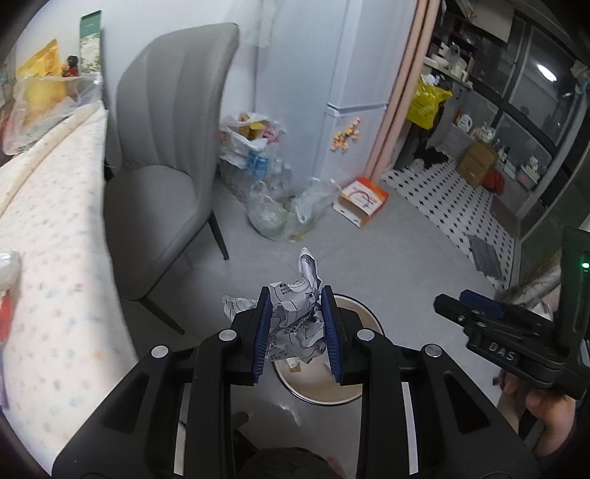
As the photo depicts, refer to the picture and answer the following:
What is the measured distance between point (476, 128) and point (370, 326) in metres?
2.717

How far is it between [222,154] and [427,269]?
4.037 ft

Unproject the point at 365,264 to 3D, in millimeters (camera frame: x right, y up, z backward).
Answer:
(340, -135, -1060)

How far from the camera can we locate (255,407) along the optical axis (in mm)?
627

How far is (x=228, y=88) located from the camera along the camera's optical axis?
3.026 feet

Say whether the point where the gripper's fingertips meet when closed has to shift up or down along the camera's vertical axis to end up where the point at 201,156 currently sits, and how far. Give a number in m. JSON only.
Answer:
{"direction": "up", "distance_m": 0.226}

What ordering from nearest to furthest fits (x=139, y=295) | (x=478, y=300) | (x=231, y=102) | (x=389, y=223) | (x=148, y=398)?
(x=148, y=398)
(x=478, y=300)
(x=139, y=295)
(x=231, y=102)
(x=389, y=223)

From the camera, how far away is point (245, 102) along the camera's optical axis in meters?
1.038

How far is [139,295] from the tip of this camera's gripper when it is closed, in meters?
0.493

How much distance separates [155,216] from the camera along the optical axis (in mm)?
525

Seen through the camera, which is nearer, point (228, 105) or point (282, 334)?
point (282, 334)

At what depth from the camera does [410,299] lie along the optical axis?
3.171ft

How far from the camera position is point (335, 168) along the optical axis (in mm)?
1038

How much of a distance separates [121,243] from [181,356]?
564 mm

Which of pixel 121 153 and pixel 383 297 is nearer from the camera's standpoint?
pixel 121 153

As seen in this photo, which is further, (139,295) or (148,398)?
(139,295)

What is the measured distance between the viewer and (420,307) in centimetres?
94.5

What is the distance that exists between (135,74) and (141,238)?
0.537 meters

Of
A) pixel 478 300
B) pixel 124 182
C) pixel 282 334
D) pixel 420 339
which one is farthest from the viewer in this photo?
pixel 420 339

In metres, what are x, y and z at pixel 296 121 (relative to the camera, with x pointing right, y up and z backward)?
(0.006, 0.520, -0.935)

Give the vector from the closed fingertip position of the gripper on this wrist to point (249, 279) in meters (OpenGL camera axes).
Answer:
(-0.193, -0.149, -0.802)

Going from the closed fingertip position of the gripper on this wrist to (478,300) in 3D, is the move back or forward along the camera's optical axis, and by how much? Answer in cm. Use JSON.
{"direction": "forward", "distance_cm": 4.5}

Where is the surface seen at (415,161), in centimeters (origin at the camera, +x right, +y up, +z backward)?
(105.6, 65.8, -171.7)

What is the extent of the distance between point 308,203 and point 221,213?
484 millimetres

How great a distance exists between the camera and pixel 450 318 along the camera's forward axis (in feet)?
0.513

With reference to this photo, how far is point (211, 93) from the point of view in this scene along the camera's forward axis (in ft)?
1.261

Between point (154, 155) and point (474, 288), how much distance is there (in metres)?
1.744
